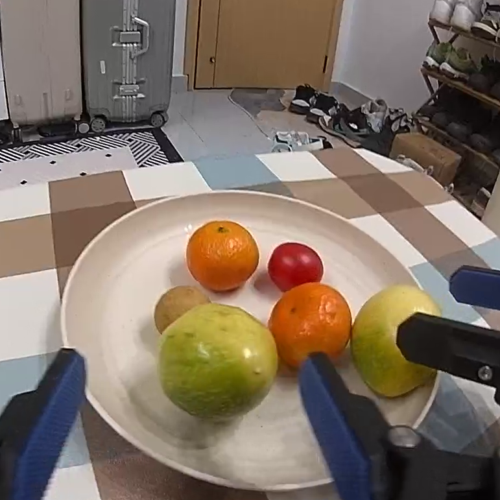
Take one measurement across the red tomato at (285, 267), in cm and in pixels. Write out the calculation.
Actual size ≈ 3.2 cm
Endpoints: (267, 273), (319, 257)
Size in pixels = √((319 − 267)² + (273 − 257)²) = 54 px
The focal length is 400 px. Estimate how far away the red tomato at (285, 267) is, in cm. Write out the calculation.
Depth = focal length × actual size ÷ size in pixels = 400 × 3.2 ÷ 54 = 23.7 cm
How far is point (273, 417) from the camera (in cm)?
16.8
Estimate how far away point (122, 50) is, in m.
1.323
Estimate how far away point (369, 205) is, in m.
0.328
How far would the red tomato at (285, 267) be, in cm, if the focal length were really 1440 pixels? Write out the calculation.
Depth = focal length × actual size ÷ size in pixels = 1440 × 3.2 ÷ 54 = 85.3 cm
